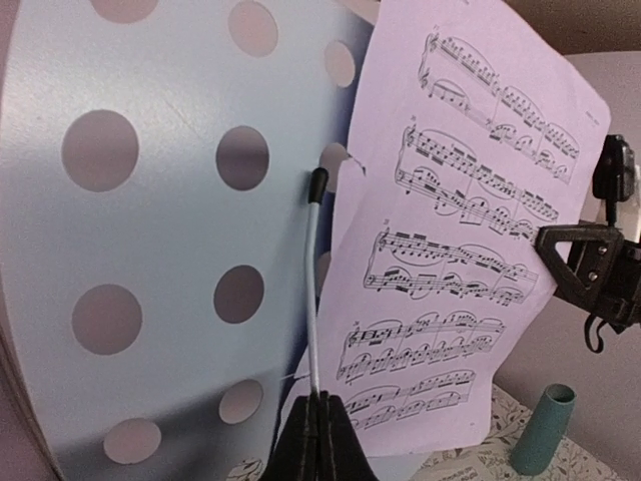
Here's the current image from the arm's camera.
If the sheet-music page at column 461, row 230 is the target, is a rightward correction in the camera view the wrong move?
No
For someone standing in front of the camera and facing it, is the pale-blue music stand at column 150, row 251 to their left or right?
Right
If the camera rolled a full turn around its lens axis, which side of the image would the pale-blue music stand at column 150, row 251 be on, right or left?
Left
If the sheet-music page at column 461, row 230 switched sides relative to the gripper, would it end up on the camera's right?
No
